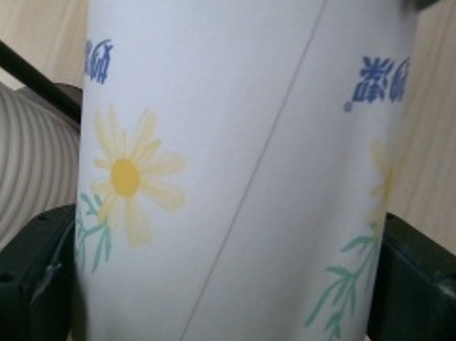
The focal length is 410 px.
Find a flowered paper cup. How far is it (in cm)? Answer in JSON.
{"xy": [247, 70], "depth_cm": 4.7}
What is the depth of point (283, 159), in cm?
5.0
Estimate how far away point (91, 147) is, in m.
0.060
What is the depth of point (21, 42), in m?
0.221
